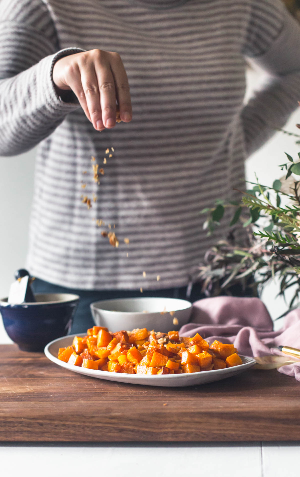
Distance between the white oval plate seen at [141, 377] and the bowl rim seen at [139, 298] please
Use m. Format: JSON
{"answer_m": 0.34}

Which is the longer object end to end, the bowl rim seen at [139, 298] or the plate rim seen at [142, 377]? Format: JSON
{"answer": "plate rim"}

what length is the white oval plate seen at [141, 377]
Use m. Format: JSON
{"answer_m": 0.28}

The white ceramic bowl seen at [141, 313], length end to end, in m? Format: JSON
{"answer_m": 0.17}

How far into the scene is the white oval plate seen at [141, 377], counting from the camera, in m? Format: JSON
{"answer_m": 0.89}

